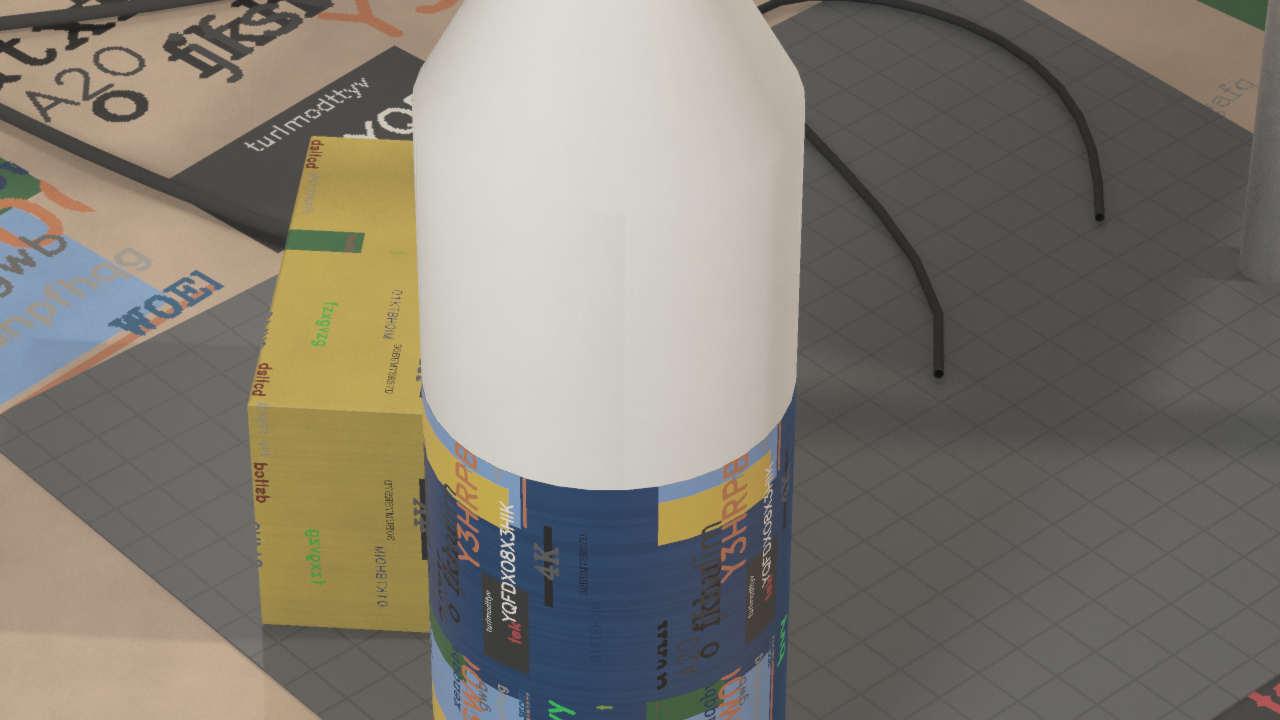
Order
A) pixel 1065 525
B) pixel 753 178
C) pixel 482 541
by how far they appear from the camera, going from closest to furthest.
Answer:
pixel 753 178
pixel 482 541
pixel 1065 525

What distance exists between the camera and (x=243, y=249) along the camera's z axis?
1303 mm

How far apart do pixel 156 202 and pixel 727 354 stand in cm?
40.3

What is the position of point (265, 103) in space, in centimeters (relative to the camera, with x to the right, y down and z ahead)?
(-11.9, -8.2, 136.4)

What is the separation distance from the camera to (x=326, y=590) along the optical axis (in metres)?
1.157

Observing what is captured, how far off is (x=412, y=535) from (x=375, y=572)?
0.017 metres

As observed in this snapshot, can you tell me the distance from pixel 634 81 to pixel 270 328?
0.251 metres

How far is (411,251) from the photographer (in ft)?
3.841

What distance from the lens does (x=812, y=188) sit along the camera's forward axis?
4.354 ft

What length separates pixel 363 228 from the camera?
46.42 inches

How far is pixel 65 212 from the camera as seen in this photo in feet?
4.322

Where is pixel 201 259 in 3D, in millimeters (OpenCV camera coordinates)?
(-133, -30, 1299)

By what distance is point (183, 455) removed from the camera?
122.4 centimetres

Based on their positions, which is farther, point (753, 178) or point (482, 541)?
point (482, 541)

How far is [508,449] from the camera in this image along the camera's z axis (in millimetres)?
972

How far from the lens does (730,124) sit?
3.049 feet

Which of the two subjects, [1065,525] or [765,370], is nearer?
[765,370]

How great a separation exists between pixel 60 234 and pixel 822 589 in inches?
11.04

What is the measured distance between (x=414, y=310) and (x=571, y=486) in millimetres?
189

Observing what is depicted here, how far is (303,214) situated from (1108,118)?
11.80 inches

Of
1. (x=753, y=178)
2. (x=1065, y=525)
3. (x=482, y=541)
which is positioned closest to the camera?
(x=753, y=178)

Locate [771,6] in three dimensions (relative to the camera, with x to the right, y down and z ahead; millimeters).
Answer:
(43, -116, 1403)
